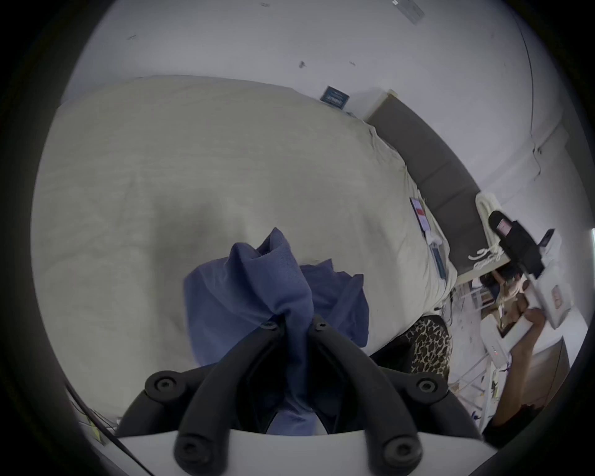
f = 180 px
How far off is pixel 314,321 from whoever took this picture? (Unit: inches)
approx. 3.8 inches
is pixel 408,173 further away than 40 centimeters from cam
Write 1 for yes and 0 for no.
1
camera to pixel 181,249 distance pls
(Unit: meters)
approx. 0.221 meters
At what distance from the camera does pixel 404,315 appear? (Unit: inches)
approx. 14.9 inches
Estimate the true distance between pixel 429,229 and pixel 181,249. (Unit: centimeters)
approx. 85.0 centimeters
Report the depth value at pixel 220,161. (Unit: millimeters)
approx. 318 millimeters
